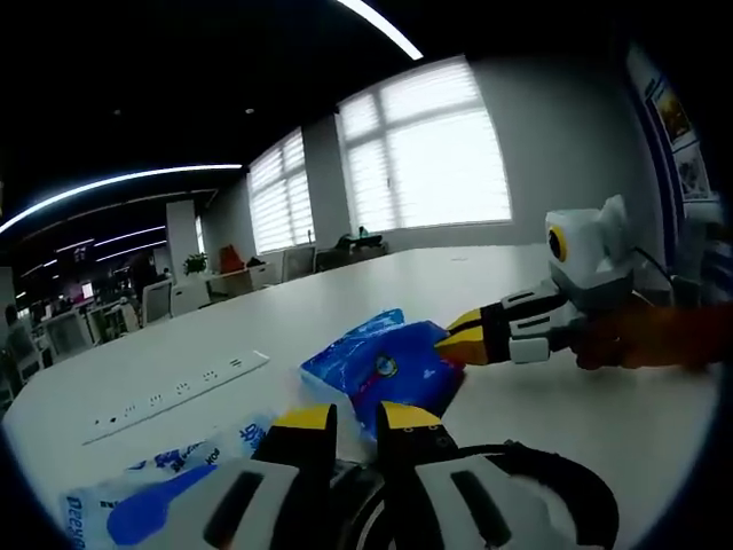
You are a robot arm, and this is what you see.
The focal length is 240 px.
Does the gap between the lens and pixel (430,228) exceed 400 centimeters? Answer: no
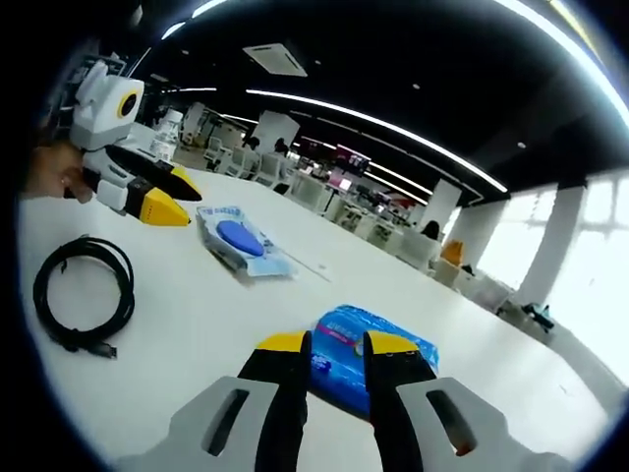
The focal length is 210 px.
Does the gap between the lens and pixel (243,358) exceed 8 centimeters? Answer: yes
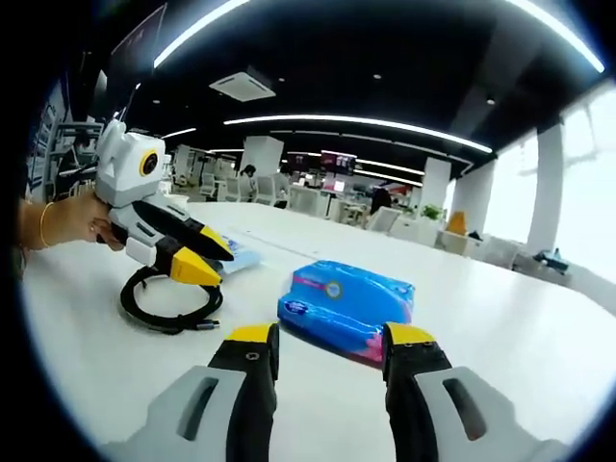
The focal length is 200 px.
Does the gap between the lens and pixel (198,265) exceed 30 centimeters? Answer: no
